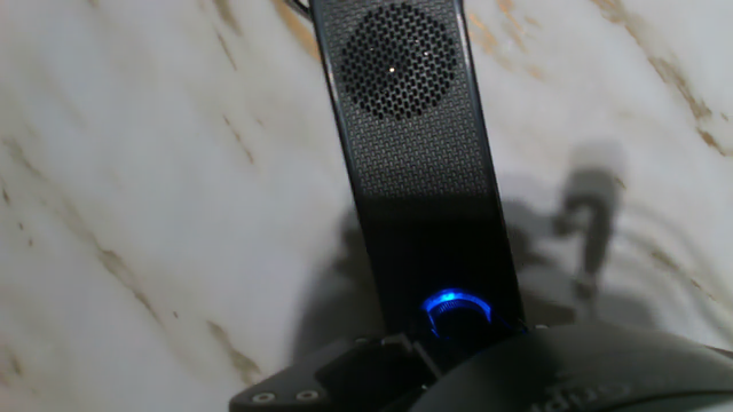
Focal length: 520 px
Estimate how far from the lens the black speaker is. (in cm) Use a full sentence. The depth of the black speaker is 20.9 cm.
